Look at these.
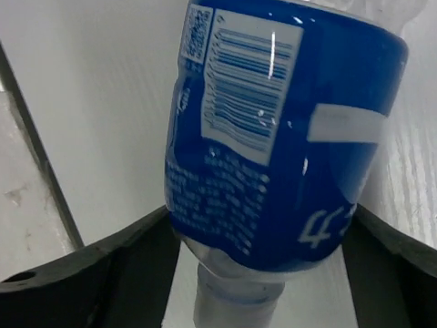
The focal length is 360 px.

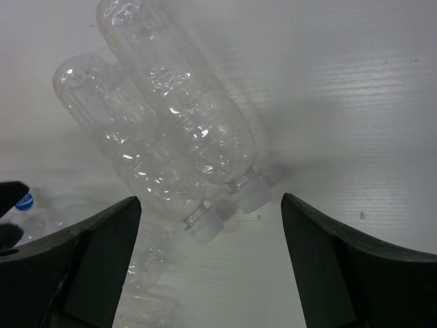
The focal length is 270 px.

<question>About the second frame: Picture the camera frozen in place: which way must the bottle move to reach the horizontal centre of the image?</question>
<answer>right</answer>
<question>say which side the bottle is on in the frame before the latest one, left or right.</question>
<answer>right</answer>
